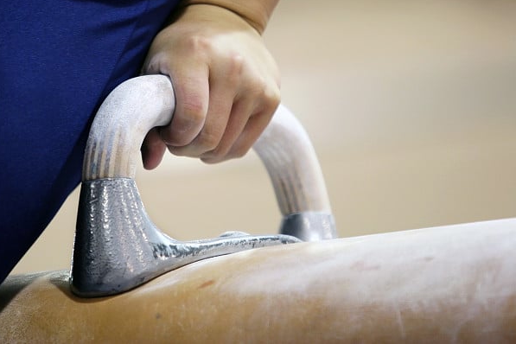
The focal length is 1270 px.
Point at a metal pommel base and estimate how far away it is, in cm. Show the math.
Position in the image: (136, 242)
Endpoints: (75, 238), (300, 240)
Size in pixels = √((300 - 75)² + (240 - 238)²) = 225 px
Real size ≈ 23.2 cm
Depth = focal length · real size / size in pixels = 1270 · 23.2 / 225 = 131.0 cm
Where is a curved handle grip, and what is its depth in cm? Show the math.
Position in the image: (127, 220)
Endpoints: (78, 210), (319, 174)
Size in pixels = √((319 - 78)² + (210 - 174)²) = 244 px
Real size ≈ 25.8 cm
Depth = focal length · real size / size in pixels = 1270 · 25.8 / 244 = 134.3 cm
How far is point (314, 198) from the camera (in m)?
1.642
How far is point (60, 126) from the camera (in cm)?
134.9
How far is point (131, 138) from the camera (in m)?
1.345
